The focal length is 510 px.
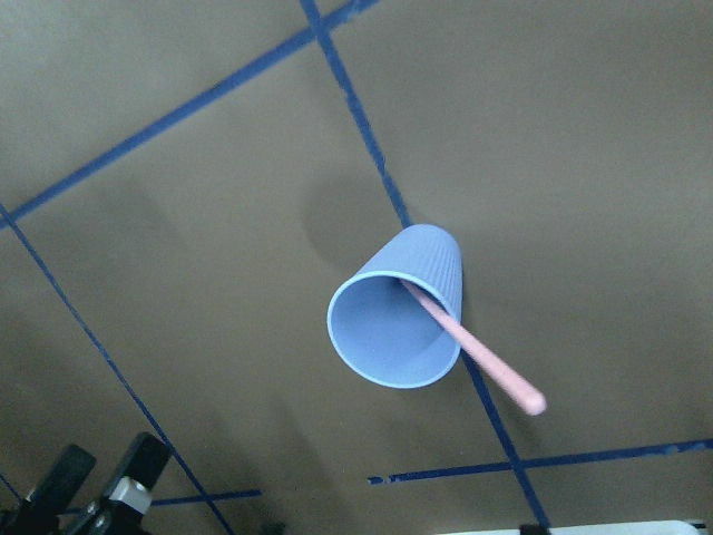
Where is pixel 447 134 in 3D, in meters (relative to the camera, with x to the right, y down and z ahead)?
(0.062, -0.091, 0.357)

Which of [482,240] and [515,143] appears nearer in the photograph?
[515,143]

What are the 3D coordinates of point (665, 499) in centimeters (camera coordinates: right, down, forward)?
(26.0, 19.8, 43.3)

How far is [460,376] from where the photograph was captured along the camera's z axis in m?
0.44

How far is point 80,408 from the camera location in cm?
64.4

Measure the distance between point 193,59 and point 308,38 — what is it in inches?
3.77

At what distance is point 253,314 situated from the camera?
48.7 cm

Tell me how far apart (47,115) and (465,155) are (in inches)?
14.49

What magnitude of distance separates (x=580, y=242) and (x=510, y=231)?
0.157 feet

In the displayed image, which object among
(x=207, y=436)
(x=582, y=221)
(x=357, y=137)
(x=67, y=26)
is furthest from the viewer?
(x=207, y=436)

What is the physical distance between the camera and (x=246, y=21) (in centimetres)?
36.4

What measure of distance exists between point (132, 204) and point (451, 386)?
0.33 m

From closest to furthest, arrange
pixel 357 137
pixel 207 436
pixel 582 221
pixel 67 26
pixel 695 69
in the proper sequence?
1. pixel 695 69
2. pixel 582 221
3. pixel 357 137
4. pixel 67 26
5. pixel 207 436

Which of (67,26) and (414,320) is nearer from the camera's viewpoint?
(414,320)

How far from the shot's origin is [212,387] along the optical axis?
1.803 feet

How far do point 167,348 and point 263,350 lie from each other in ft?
0.38

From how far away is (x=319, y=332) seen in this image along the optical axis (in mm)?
471

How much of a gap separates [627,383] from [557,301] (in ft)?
0.29

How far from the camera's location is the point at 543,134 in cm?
33.7

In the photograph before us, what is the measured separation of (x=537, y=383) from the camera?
16.61 inches

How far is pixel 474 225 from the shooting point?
379mm

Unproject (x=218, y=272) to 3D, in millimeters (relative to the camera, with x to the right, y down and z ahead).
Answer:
(-129, 6, 477)

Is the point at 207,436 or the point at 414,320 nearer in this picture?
the point at 414,320
